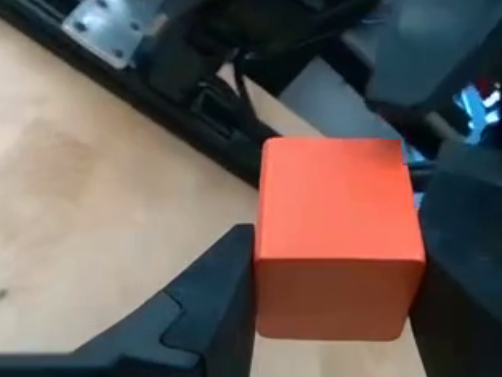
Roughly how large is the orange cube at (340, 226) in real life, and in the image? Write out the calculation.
True size: about 4.0 cm
Opposite edges: (340, 140), (340, 339)
Size in pixels = 339 - 140 = 199 px
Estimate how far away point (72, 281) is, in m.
0.262
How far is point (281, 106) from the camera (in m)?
0.592
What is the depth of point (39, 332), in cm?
23.3
